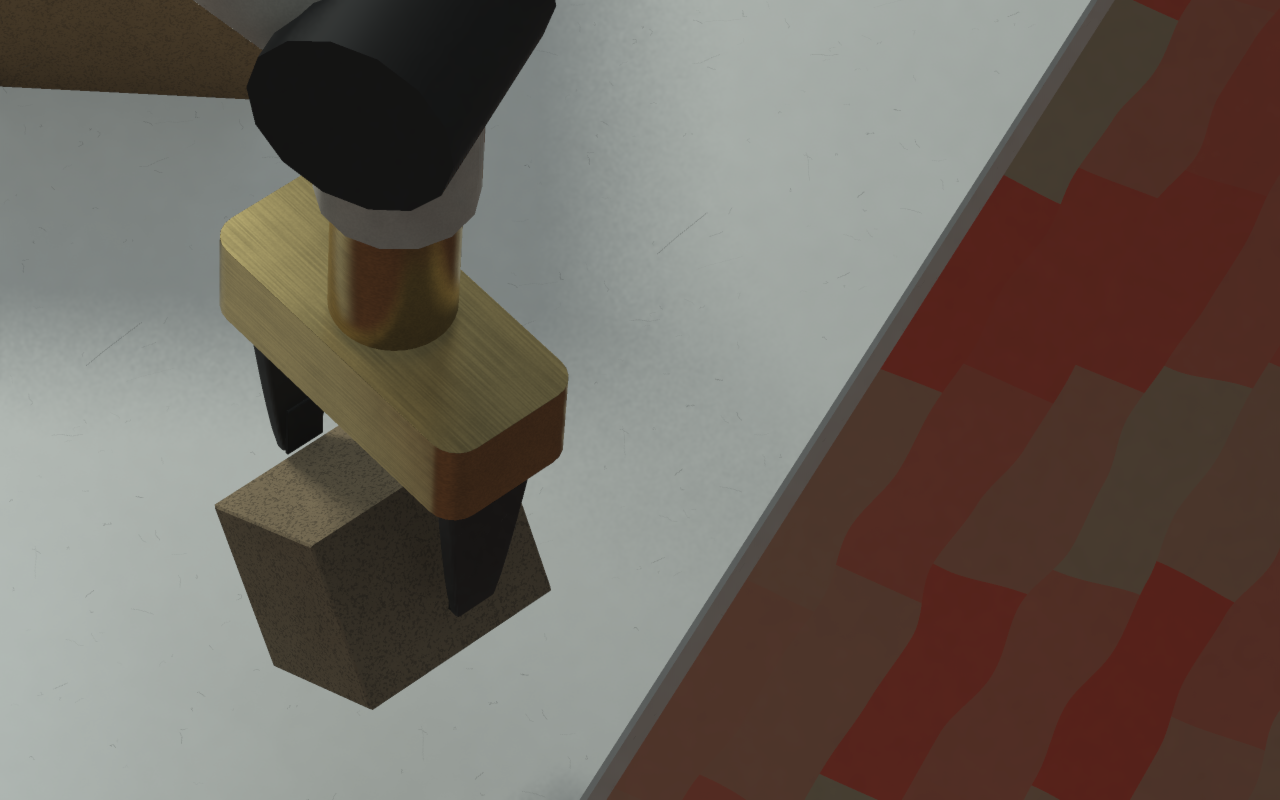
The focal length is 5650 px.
the box seen at x=358, y=573 depth from viewpoint: 2.02 m
the box seen at x=358, y=573 distance from the surface at x=283, y=171: 0.34 m
the surface at x=253, y=588 ↔ the surface at x=211, y=160 distance: 0.31 m
closer to viewer the surface at x=211, y=160 vs the surface at x=419, y=431: the surface at x=419, y=431
